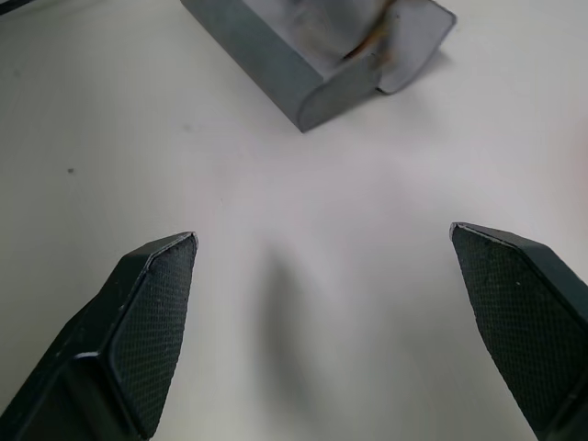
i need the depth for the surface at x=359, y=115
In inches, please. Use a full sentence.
The range from the camera to the surface at x=359, y=115 is 8.2 inches.
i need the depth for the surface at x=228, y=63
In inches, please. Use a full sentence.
The range from the camera to the surface at x=228, y=63 is 9.1 inches.
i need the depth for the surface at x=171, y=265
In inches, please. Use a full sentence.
The range from the camera to the surface at x=171, y=265 is 3.2 inches.
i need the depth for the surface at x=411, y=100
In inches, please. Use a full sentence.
The range from the camera to the surface at x=411, y=100 is 8.5 inches.
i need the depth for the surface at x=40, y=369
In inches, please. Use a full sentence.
The range from the camera to the surface at x=40, y=369 is 2.1 inches.
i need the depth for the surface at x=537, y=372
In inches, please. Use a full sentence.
The range from the camera to the surface at x=537, y=372 is 2.6 inches.
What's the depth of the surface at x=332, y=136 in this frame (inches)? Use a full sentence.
Relative to the camera, the surface at x=332, y=136 sits at a depth of 7.8 inches.
